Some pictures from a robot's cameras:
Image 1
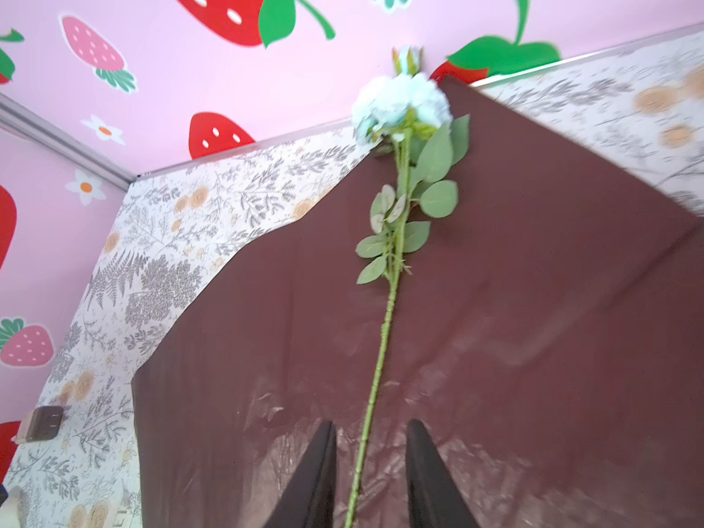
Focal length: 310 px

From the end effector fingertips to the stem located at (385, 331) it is 0.186 m.
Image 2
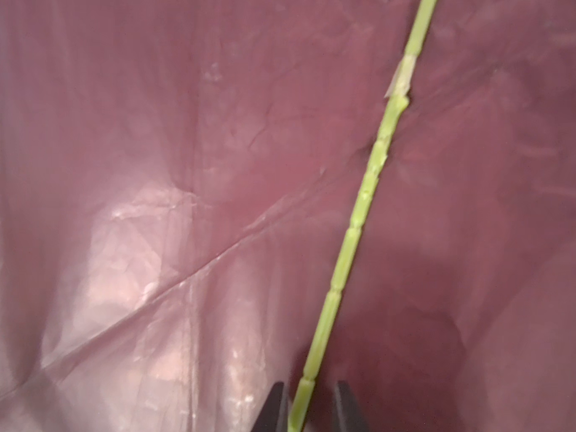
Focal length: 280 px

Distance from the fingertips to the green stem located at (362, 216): 0.061 m.
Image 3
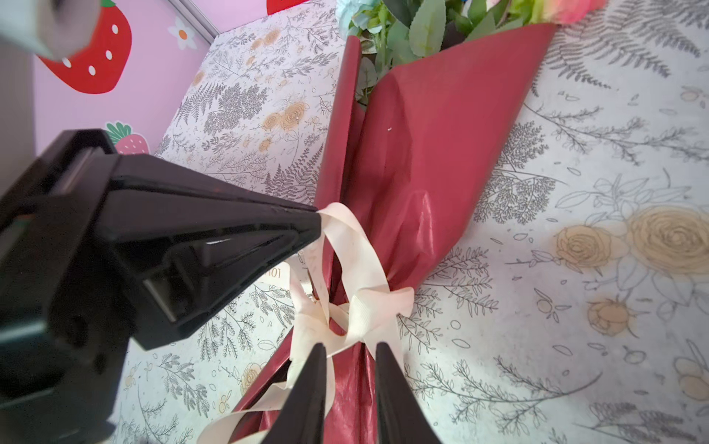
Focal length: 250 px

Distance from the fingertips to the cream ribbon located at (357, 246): 0.050 m.
